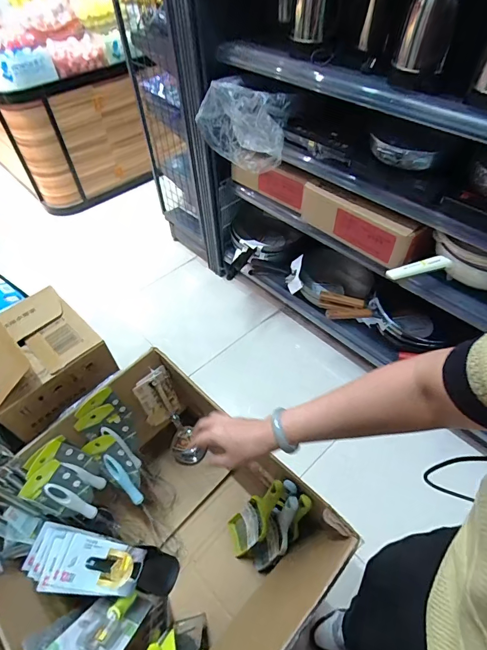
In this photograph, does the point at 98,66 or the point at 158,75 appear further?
the point at 98,66

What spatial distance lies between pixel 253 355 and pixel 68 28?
1.92 m

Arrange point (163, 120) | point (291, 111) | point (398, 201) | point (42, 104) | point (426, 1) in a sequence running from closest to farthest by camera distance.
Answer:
point (426, 1), point (398, 201), point (291, 111), point (163, 120), point (42, 104)

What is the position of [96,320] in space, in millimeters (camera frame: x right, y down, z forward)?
(-689, -19, 1778)

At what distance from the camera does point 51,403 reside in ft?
2.29

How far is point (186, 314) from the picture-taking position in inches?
72.37

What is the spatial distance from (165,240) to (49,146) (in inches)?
31.05

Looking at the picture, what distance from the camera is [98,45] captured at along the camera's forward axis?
193.4 cm

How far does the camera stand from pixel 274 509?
2.224 feet

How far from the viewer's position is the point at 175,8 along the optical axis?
121.5 centimetres

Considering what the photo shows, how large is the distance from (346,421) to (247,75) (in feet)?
3.94

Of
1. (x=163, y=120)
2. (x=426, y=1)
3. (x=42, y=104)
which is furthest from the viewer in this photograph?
(x=42, y=104)

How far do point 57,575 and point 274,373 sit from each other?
3.700 ft

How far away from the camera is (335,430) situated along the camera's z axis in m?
0.46

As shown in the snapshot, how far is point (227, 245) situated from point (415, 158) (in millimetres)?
998

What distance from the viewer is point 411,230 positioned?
1.05m

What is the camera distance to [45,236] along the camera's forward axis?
2.17 m

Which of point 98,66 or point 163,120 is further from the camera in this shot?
point 98,66

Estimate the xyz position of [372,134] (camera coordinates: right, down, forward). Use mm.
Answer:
(343, -504, 1004)

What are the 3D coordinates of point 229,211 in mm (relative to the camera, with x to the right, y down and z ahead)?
(-64, -505, 1688)

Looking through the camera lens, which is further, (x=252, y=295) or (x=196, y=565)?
(x=252, y=295)

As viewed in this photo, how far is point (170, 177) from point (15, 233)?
1.10 meters

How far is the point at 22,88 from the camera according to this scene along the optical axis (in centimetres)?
181.9
